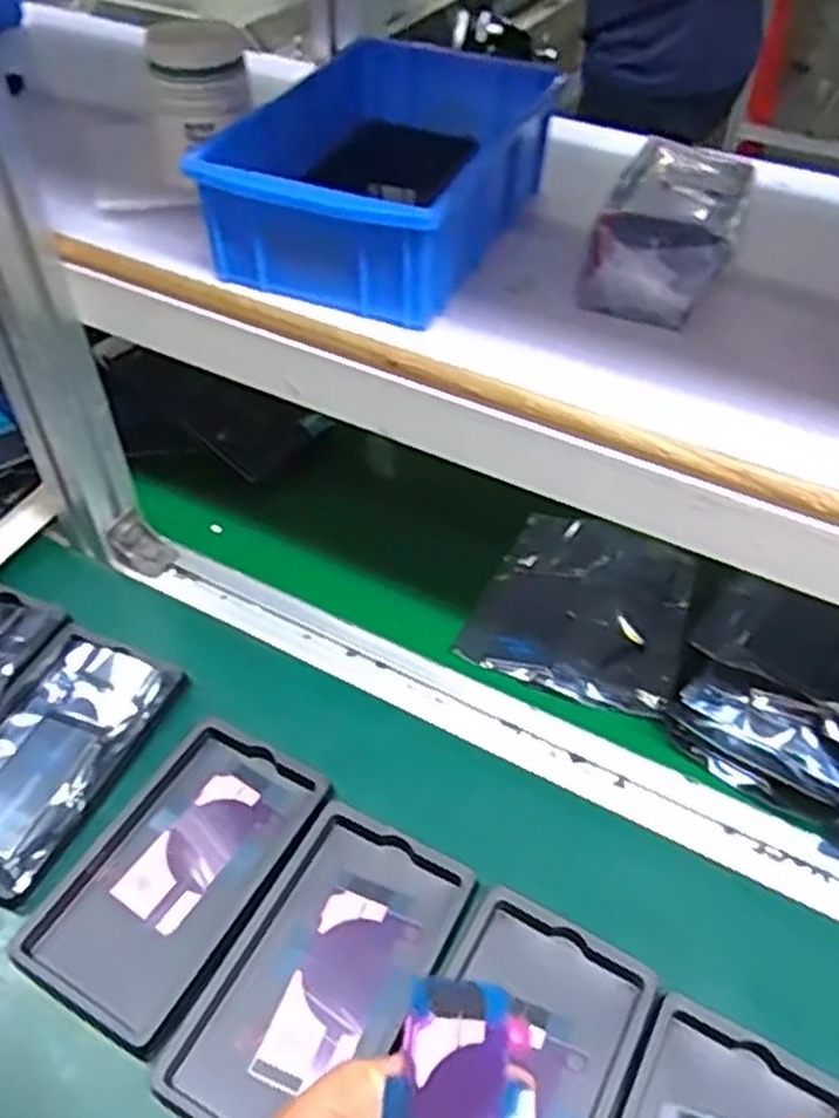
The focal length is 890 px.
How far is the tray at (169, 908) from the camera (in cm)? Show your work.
Opposite edges: (267, 746), (72, 1009)
Physical span ~ 17.6 cm
Span in pixels = sqrt((267 - 72)**2 + (1009 - 746)**2) = 327 px
Depth = focal length * physical span / span in pixels = 890 * 17.6 / 327 = 47.9 cm
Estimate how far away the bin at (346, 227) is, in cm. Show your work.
Opposite edges: (181, 169), (542, 169)
Physical span ~ 19.1 cm
Span in pixels = 542 - 181 = 361 px
Depth = focal length * physical span / span in pixels = 890 * 19.1 / 361 = 47.1 cm
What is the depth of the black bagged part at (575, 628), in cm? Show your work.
Opposite edges: (481, 592), (681, 665)
Physical span ~ 14.4 cm
Span in pixels = sqrt((681 - 481)**2 + (665 - 592)**2) = 213 px
Depth = focal length * physical span / span in pixels = 890 * 14.4 / 213 = 60.2 cm
